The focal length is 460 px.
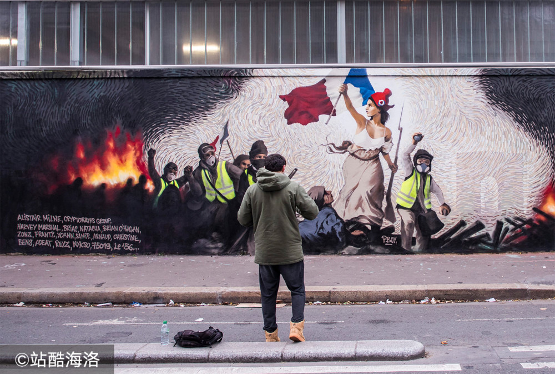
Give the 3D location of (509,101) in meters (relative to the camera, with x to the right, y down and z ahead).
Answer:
(5.25, -1.92, 10.52)

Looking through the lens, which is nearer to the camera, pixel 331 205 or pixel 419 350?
pixel 419 350

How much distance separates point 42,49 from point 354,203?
842cm

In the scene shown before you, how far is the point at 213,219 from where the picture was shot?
1077 centimetres

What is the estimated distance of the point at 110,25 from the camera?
37.0ft

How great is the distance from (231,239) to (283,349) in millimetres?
6463

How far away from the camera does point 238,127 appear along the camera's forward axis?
10.7 m

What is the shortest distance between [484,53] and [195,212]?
7732 millimetres

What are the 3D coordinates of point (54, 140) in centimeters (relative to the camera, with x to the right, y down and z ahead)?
(-529, -109, 1102)

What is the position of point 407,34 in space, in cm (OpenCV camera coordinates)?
(308, -361, 1102)

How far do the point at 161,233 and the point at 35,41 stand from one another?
5.68 metres

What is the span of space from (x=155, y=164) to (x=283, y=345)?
7.25 m

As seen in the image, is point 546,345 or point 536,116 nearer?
point 546,345

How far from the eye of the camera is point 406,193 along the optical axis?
10.6 m

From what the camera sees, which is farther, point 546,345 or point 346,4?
point 346,4

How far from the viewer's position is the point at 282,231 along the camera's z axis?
4582 millimetres

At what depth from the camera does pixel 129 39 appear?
11219mm

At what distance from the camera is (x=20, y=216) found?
1104 centimetres

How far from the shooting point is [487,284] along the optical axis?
7.26m

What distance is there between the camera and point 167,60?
11.2 meters

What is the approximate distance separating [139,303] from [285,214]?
12.0ft
